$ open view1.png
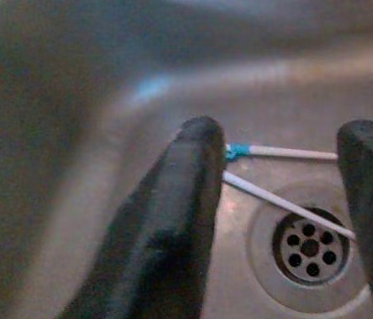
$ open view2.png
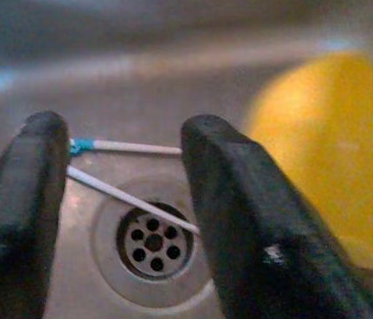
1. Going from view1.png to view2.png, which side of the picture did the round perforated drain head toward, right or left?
Left
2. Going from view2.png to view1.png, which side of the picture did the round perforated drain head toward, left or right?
Right
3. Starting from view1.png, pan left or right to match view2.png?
Right
